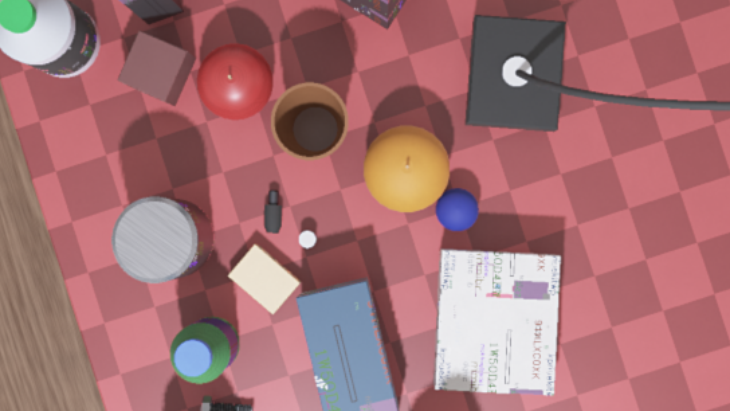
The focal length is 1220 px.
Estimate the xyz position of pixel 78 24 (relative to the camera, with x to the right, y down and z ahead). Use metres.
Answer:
(-0.252, -0.159, 1.074)

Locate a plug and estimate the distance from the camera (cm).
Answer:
(273,214), 113.4 cm

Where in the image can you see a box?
(348,357)

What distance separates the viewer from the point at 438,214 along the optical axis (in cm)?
112.1

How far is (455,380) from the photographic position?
3.593 feet

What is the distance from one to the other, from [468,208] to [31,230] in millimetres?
1105

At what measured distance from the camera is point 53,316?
79.01 inches

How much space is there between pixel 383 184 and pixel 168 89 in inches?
8.34

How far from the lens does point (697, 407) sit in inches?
45.00

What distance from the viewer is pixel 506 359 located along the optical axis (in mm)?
1095

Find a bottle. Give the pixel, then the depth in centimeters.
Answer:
(204, 349), 103.1 centimeters

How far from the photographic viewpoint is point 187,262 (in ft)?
3.42

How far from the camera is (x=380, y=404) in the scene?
107.5 centimetres

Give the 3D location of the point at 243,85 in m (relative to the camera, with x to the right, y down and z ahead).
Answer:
(-0.108, -0.107, 1.091)

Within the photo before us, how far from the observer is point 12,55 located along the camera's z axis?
1045 millimetres
